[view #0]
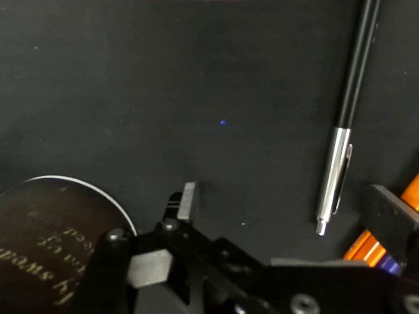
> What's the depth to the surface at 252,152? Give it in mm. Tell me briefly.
Maybe 151 millimeters.
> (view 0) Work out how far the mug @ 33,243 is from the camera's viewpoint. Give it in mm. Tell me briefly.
120 millimeters or so.
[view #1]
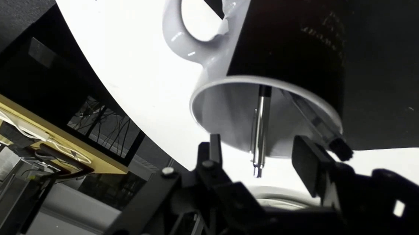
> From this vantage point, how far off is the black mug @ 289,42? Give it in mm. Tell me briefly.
Close to 121 millimeters.
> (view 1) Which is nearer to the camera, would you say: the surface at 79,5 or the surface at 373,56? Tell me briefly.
I'd say the surface at 373,56.
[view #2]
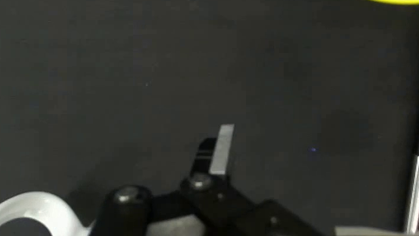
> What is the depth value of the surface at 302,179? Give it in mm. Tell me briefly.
219 millimeters, roughly.
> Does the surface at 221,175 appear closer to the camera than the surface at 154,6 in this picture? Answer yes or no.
yes
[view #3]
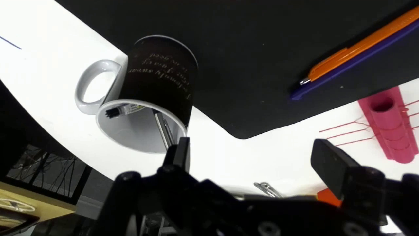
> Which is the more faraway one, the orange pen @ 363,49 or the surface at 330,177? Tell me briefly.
the orange pen @ 363,49
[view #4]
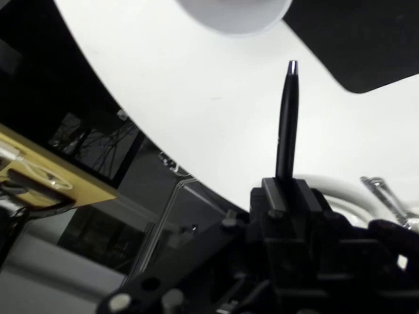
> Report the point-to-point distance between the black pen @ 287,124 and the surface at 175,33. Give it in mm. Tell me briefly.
Estimated: 286 millimeters.
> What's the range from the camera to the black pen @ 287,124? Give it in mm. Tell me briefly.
I'd estimate 157 millimeters.
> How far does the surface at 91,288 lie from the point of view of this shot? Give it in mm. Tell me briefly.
Approximately 3811 millimeters.
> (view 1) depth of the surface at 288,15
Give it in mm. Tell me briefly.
I'd say 129 millimeters.
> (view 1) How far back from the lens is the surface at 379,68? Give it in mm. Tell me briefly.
209 millimeters from the camera.
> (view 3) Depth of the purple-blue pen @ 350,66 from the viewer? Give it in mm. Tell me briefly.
Around 237 millimeters.
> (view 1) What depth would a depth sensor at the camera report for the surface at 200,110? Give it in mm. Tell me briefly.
Maybe 167 millimeters.
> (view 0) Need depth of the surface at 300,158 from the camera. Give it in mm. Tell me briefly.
I'd estimate 149 millimeters.
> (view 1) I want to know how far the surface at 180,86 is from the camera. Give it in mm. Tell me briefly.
Looks like 349 millimeters.
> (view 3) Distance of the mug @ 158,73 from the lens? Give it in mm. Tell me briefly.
I'd say 211 millimeters.
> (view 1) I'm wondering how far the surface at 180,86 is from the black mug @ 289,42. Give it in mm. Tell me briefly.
They're about 241 millimeters apart.
